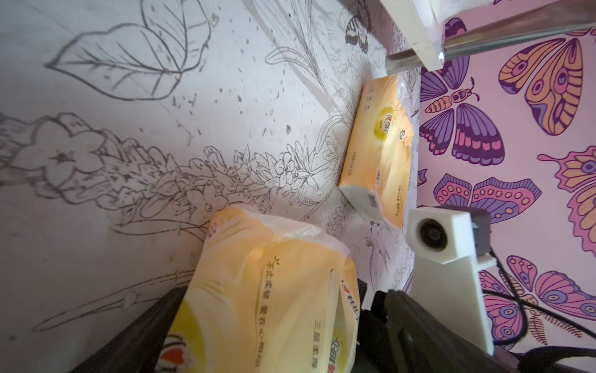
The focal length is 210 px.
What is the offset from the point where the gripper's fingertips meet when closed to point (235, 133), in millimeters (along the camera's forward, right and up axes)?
(16, -28, 75)

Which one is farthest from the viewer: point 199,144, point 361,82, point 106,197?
point 361,82

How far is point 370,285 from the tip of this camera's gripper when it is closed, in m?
0.228

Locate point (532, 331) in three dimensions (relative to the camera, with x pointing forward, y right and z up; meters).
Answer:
(0.443, 0.517, -0.294)

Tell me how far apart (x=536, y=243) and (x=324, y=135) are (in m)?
0.558

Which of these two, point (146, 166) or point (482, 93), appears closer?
point (146, 166)

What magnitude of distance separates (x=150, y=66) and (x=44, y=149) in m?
0.043

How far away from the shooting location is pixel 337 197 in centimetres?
20.2

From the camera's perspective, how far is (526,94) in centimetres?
41.3

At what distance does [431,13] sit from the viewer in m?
0.177

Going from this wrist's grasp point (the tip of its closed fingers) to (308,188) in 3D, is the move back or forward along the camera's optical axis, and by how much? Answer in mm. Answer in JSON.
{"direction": "forward", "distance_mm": 68}

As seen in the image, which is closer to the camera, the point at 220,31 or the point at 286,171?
the point at 220,31

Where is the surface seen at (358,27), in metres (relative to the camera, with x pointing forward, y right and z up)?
(0.218, 0.074, 0.152)

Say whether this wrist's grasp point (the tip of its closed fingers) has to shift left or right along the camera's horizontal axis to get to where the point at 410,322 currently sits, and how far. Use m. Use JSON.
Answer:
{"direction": "right", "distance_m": 0.047}

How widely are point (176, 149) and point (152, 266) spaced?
0.150ft

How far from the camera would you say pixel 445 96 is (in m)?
0.494

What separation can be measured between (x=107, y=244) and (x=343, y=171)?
6.80 inches

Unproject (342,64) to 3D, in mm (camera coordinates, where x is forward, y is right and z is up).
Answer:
(195, 50, 104)

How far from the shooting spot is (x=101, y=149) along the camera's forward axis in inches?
2.81

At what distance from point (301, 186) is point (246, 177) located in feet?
0.168

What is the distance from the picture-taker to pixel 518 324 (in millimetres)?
454

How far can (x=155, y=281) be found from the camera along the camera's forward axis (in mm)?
86

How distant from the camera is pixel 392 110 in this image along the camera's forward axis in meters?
0.197

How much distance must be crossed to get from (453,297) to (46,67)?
0.706 feet

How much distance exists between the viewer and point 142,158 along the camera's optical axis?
0.081 metres

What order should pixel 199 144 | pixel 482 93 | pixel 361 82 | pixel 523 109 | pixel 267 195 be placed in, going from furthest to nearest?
pixel 482 93 > pixel 523 109 > pixel 361 82 > pixel 267 195 > pixel 199 144

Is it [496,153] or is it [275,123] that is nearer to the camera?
[275,123]
